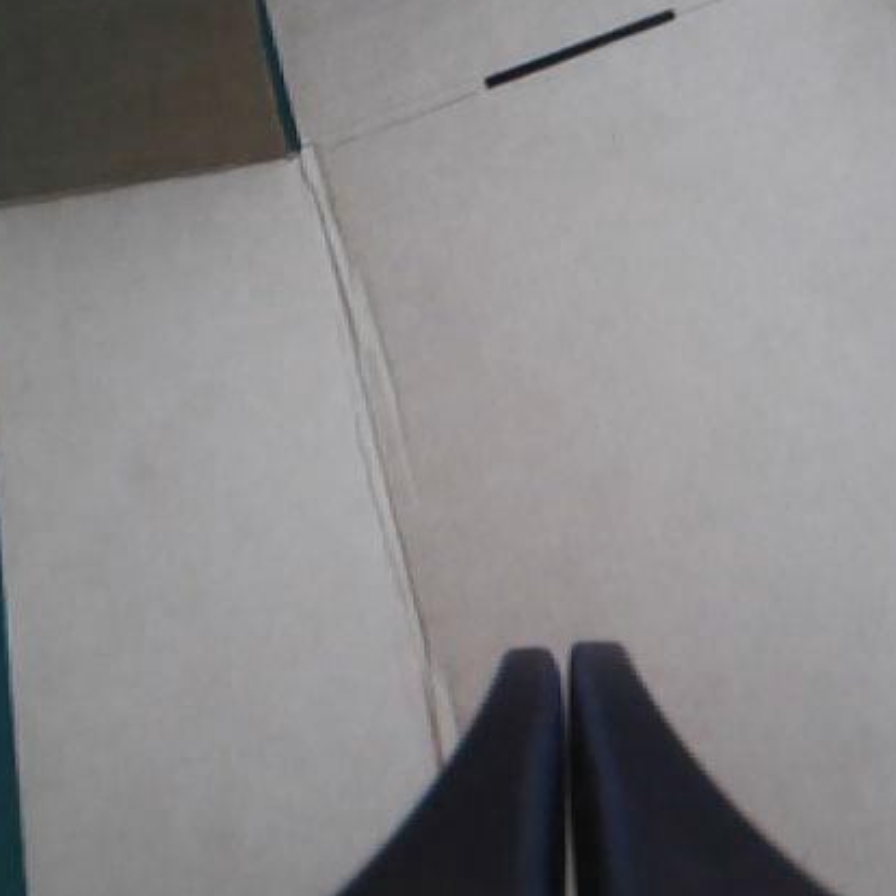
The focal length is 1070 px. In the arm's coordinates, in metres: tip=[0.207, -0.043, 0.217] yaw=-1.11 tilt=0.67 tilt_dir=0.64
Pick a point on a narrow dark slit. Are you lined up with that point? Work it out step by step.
Narrow dark slit: at (524, 70)
Spot straight below the gripper: (648, 745)
Offset right in the picture ~ -0.026 m
Offset up in the picture ~ 0.194 m
Picture right, in the arm's axes = (cos(yaw), sin(yaw)) = (cos(-1.11), sin(-1.11)) = (0.445, -0.896)
Picture up, in the arm's axes = (-sin(yaw), cos(yaw)) = (0.896, 0.445)
Move = offset right * picture right + offset up * picture up = -0.026 * (0.445, -0.896) + 0.194 * (0.896, 0.445) = (0.162, 0.110) m
New position = tip + move = (0.207, -0.043) + (0.162, 0.110) = (0.369, 0.067) m
Length of the move = sqrt(0.162**2 + 0.110**2) = 0.196 m
Lined up (within 0.02 m)? 0.196 >= 0.02, so no
